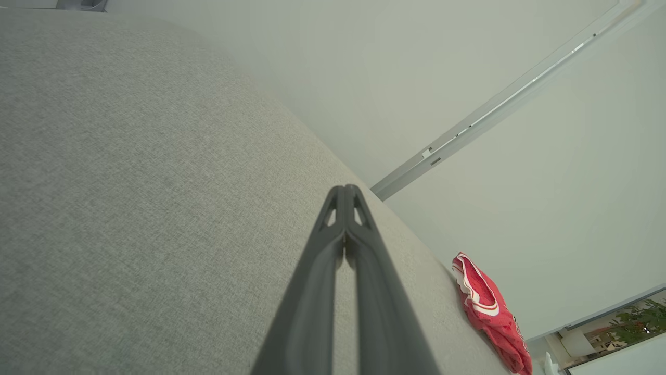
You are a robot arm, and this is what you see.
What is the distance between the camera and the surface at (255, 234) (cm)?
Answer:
23.6 cm
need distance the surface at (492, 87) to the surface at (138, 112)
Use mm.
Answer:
796 mm
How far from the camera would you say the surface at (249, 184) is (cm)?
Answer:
26.6 cm
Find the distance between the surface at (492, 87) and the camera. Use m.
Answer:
0.690 m
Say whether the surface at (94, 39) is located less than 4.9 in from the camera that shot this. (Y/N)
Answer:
N
